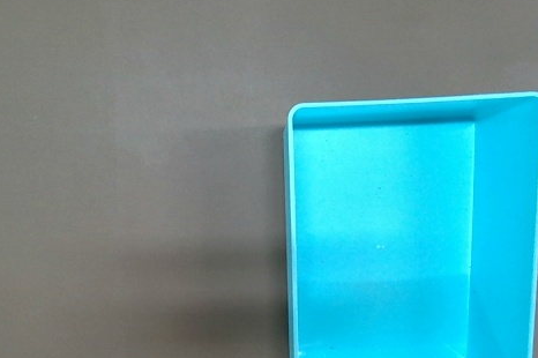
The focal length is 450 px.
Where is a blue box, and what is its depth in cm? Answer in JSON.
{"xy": [413, 194], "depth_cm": 52.1}
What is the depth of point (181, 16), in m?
0.49
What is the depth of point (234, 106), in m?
0.51
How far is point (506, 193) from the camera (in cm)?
46.1
